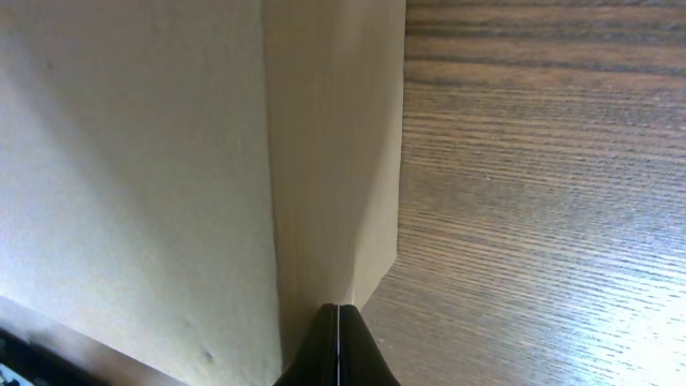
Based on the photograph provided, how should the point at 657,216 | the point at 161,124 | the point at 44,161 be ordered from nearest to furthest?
1. the point at 161,124
2. the point at 44,161
3. the point at 657,216

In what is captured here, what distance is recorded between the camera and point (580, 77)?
12.7cm

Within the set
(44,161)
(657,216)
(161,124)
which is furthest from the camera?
(657,216)

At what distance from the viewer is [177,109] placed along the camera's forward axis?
7.5 centimetres

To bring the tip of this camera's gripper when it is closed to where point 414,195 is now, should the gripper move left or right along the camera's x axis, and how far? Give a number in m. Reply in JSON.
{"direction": "right", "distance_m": 0.036}

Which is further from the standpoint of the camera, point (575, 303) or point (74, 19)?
point (575, 303)

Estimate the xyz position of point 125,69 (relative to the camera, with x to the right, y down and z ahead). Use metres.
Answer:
(-0.049, -0.028, 0.078)

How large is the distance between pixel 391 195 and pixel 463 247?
0.142 feet

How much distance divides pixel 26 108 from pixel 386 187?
0.401ft

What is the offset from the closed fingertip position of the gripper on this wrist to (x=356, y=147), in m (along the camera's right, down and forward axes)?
(0.005, -0.049, 0.013)

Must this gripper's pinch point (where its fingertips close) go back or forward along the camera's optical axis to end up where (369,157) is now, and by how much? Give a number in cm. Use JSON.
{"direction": "forward", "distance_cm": 2.4}

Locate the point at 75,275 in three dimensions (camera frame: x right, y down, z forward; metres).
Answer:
(-0.088, 0.028, 0.115)

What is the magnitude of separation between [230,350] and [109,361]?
1.166 feet

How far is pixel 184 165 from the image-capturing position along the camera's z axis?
78 millimetres

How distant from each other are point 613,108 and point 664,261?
0.201ft

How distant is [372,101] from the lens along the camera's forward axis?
117 millimetres

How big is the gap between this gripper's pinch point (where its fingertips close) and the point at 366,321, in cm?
11.0

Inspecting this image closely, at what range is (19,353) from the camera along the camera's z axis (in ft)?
1.414

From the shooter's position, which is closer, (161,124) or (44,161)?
(161,124)

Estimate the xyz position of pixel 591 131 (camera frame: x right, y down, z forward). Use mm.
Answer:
(95, -23, 130)

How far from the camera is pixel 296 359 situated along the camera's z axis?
64 mm

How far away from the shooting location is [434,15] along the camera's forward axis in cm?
14.3

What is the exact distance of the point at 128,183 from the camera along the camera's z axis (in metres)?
0.089

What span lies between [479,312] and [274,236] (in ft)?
0.436

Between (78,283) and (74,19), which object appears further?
(78,283)

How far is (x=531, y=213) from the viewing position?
0.480ft

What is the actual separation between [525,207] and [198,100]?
13.4 cm
